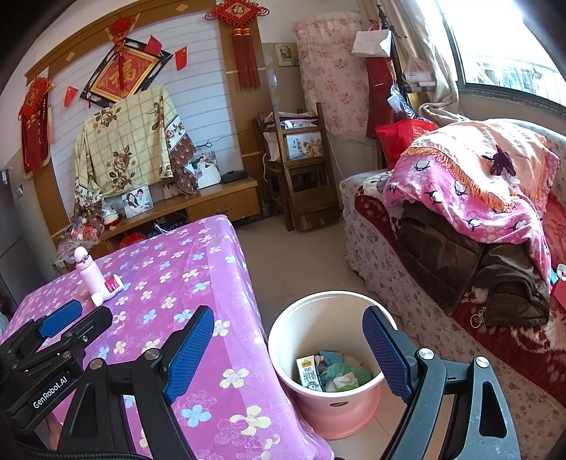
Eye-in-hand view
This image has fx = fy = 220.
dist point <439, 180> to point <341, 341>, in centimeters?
52.7
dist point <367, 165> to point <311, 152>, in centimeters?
43.9
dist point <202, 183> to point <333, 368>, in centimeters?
162.6
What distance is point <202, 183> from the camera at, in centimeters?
162.6
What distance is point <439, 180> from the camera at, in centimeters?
45.0
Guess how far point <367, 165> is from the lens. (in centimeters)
147.5
